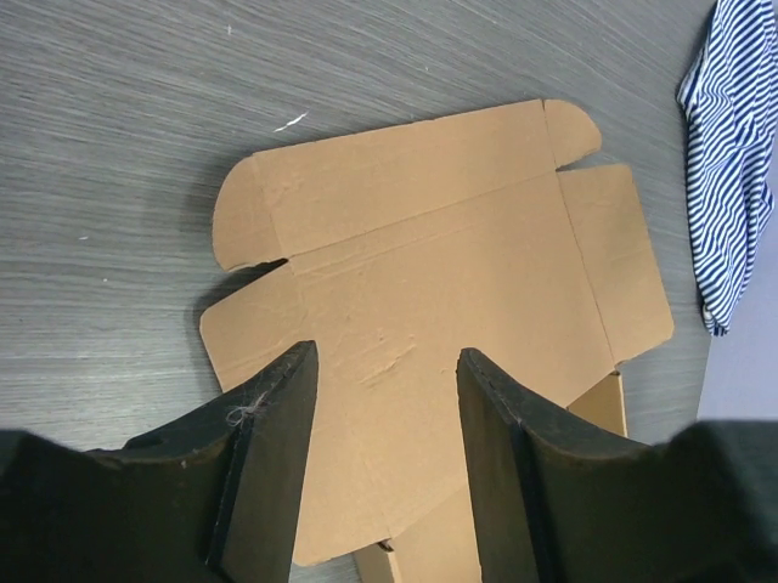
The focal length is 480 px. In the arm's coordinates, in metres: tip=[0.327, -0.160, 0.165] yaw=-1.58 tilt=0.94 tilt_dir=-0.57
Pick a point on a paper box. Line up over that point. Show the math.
Paper box: pixel (435, 237)
Spot straight below the gripper: (234, 297)
Gap right in the image ≈ 0.136 m
Gap up in the image ≈ 0.033 m
Image right, in the arm's axes = (cos(yaw), sin(yaw)) = (cos(-1.58), sin(-1.58)) = (-0.009, -1.000)
Image up, in the arm's axes = (-sin(yaw), cos(yaw)) = (1.000, -0.009)
Move = gap right × image right + gap up × image up = 0.136 × (-0.009, -1.000) + 0.033 × (1.000, -0.009) = (0.032, -0.136) m
New position = tip + move = (0.327, -0.160) + (0.032, -0.136) = (0.359, -0.296) m
Length of the move = √(0.032² + (-0.136)²) = 0.140 m
Lined up before moving (within 0.02 m)? 0.140 ≥ 0.02, so no
